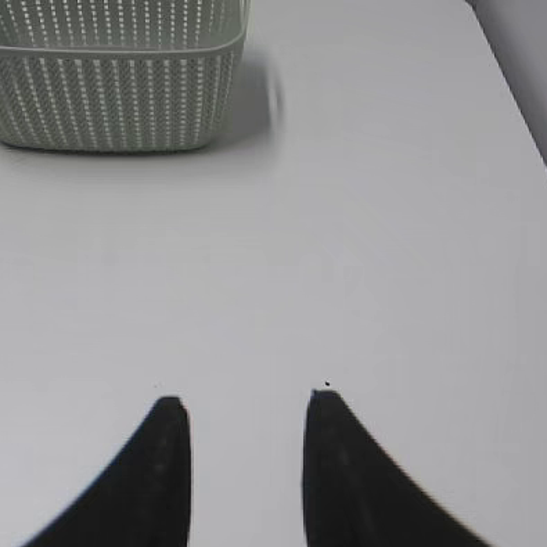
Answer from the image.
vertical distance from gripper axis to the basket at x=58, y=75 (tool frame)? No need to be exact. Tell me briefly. Target offset 3 cm up.
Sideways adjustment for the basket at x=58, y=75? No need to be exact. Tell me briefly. 12 cm left or so.
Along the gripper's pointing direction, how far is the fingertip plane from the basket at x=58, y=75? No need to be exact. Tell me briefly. Something like 36 cm.
